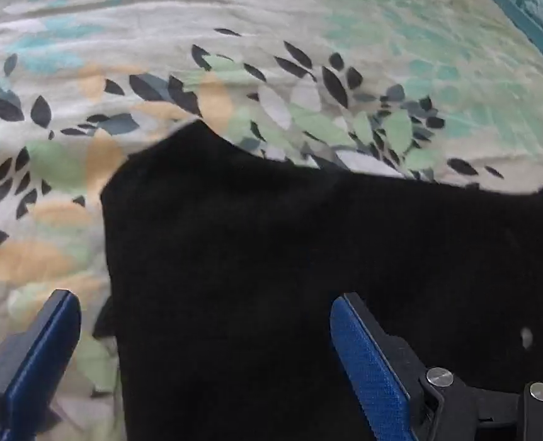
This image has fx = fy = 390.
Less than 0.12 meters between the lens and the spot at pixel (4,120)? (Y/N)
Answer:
N
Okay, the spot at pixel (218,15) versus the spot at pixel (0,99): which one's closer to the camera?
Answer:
the spot at pixel (0,99)
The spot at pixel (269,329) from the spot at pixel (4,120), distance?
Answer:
0.221 meters
